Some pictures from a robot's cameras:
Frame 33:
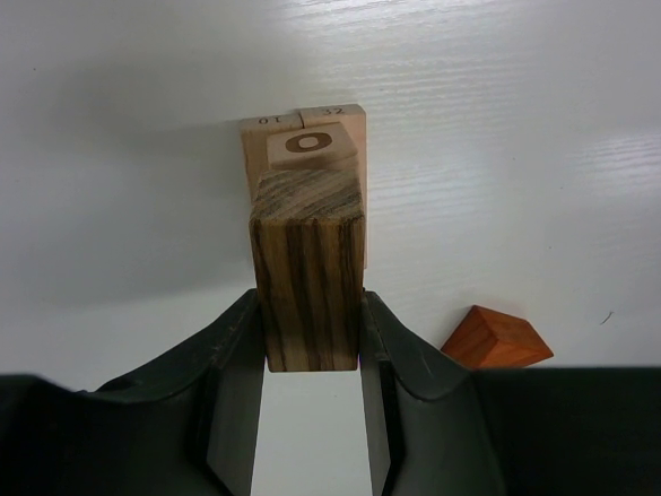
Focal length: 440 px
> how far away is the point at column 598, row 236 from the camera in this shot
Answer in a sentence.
The camera is separated from the point at column 598, row 236 by 0.238 meters.
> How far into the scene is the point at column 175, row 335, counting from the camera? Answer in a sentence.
In camera coordinates, the point at column 175, row 335 has a depth of 0.231 meters.
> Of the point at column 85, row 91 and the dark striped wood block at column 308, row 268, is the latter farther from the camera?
No.
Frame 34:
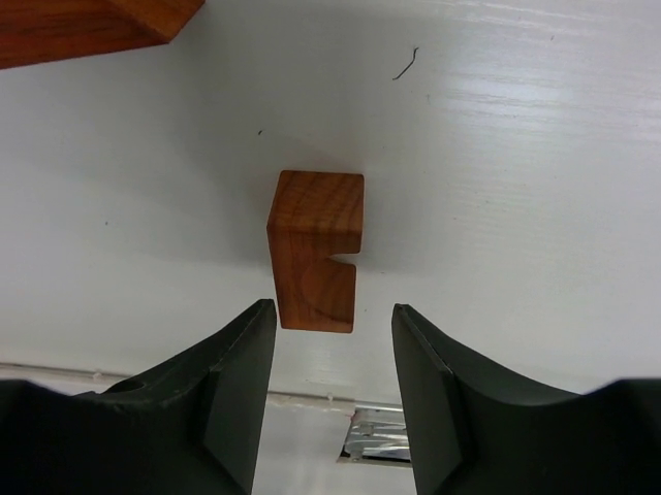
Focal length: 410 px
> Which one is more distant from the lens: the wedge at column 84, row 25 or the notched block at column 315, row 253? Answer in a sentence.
Out of the wedge at column 84, row 25 and the notched block at column 315, row 253, the one further from the camera is the notched block.
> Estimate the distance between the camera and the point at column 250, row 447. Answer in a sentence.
Judging by eye, the point at column 250, row 447 is 0.107 meters from the camera.
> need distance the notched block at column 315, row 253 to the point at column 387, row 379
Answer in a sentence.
Measured in 3D, the distance from the notched block at column 315, row 253 to the point at column 387, row 379 is 0.158 meters.
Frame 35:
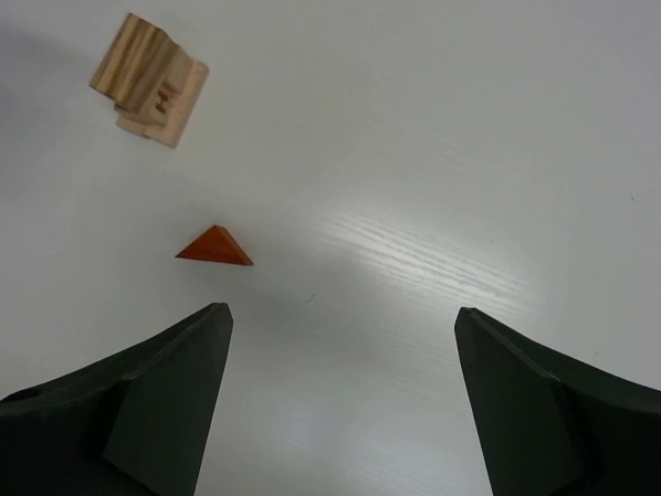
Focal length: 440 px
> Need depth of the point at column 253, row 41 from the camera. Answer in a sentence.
The z-distance from the camera to the point at column 253, row 41 is 0.377 meters.
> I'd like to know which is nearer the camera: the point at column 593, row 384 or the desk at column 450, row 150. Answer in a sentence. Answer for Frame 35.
Of the point at column 593, row 384 and the desk at column 450, row 150, the one in front from the camera's view is the point at column 593, row 384.
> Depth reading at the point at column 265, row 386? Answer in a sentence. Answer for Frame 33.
The picture puts the point at column 265, row 386 at a depth of 0.262 meters.
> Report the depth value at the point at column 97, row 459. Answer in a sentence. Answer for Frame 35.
Along the camera's viewing axis, the point at column 97, row 459 is 0.071 meters out.
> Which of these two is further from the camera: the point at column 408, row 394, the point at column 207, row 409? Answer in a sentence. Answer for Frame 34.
Given the point at column 408, row 394 and the point at column 207, row 409, the farther one from the lens is the point at column 408, row 394.
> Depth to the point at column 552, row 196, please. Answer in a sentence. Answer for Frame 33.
The range from the camera to the point at column 552, row 196 is 0.220 meters.
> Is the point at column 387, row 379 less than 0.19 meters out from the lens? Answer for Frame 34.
No.
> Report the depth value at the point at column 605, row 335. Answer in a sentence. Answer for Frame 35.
The point at column 605, row 335 has a depth from the camera of 0.362 meters.
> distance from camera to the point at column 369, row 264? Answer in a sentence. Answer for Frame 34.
The distance between the camera and the point at column 369, row 264 comes out to 0.178 meters.
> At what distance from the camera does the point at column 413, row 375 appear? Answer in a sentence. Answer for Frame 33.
Seen from the camera, the point at column 413, row 375 lies at a depth of 0.075 meters.
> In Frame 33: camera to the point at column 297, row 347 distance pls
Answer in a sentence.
From the lens, the point at column 297, row 347 is about 0.137 meters away.
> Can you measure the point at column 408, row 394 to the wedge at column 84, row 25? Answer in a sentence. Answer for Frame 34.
The direct distance between the point at column 408, row 394 and the wedge at column 84, row 25 works out to 0.117 meters.
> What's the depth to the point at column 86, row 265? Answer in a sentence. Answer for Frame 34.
The z-distance from the camera to the point at column 86, row 265 is 0.191 meters.
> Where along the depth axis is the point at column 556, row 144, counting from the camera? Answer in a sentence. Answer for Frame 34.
The distance between the lens and the point at column 556, row 144 is 0.129 meters.
